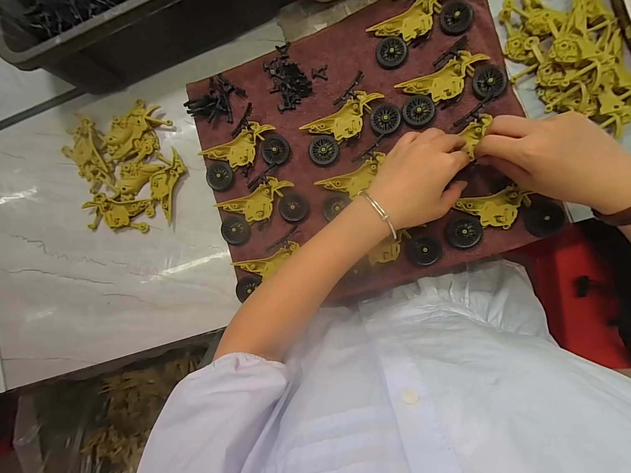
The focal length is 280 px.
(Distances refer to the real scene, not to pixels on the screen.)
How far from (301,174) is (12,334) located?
50.1cm

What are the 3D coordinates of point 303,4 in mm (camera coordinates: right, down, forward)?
(-16, -315, 378)

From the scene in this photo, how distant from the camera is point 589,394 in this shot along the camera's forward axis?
0.544 ft

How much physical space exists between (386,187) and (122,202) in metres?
0.36

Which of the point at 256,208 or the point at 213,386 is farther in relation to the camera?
the point at 256,208

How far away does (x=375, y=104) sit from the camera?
346 millimetres

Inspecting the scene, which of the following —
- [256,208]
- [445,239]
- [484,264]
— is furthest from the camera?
[484,264]

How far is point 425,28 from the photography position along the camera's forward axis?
0.34 meters

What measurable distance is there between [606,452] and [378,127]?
0.32 meters

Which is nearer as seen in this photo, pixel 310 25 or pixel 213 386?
pixel 213 386

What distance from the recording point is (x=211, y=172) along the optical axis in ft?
1.23

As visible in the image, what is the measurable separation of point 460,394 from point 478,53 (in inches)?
14.25

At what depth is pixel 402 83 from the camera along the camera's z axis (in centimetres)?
34.2

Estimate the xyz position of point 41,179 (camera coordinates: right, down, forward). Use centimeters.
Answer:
(-42.2, -8.8, 43.1)

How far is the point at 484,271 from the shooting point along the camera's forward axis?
437 millimetres

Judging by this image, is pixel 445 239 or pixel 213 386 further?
pixel 445 239

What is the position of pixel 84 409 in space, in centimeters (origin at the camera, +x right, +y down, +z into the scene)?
(-49.3, 37.0, 59.5)

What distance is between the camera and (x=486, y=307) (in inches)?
14.53

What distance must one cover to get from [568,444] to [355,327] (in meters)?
0.19

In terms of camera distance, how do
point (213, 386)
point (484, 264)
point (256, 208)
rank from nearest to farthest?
point (213, 386)
point (256, 208)
point (484, 264)

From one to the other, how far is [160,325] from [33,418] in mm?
414

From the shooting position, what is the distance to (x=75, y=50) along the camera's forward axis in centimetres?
32.7

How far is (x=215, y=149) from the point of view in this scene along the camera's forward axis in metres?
0.37
